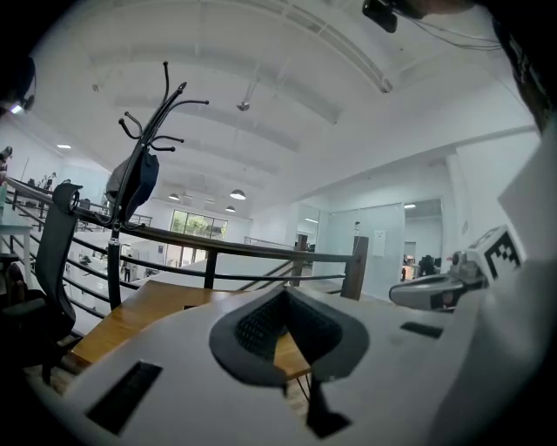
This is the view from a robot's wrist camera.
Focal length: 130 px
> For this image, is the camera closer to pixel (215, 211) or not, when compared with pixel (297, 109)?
No
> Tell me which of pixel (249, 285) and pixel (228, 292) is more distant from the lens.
Pixel (249, 285)
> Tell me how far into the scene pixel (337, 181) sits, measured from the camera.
2.06 m
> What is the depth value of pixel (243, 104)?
1.56 m
